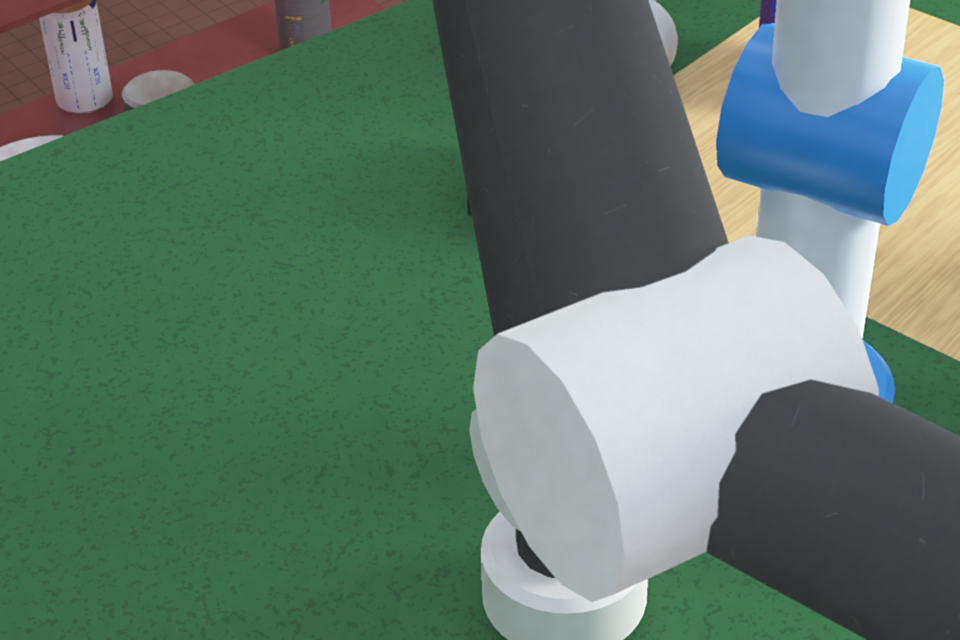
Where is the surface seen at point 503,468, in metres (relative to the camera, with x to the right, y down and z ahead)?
(0.005, 0.029, 0.348)

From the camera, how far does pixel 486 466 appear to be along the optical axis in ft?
2.308

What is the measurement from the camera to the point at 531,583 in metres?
0.718

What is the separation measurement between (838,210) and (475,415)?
169mm

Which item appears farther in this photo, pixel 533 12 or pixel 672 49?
pixel 672 49

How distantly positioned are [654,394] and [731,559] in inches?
1.44

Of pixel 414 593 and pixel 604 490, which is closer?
pixel 604 490

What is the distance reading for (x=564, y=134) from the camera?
361 millimetres

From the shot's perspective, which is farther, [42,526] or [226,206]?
[226,206]

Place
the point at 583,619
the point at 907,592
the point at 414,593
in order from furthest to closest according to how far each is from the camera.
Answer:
the point at 414,593 > the point at 583,619 > the point at 907,592

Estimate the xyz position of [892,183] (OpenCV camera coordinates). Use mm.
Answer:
(161, -53, 698)

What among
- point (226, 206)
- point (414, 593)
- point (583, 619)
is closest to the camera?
point (583, 619)

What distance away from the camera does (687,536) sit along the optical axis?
31.9 centimetres

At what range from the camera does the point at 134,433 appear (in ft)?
2.762

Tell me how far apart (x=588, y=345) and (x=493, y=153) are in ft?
1.047

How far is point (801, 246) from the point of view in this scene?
29.04 inches

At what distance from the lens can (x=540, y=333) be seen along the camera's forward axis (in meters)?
0.322

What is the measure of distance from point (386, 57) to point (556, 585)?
18.56 inches

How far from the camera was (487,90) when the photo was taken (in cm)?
39.0

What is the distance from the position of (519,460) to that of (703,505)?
0.131 ft

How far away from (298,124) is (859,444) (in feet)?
2.497

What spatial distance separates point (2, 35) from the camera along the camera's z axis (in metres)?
2.845

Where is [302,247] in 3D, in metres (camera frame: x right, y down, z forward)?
(-0.094, -0.038, 0.950)
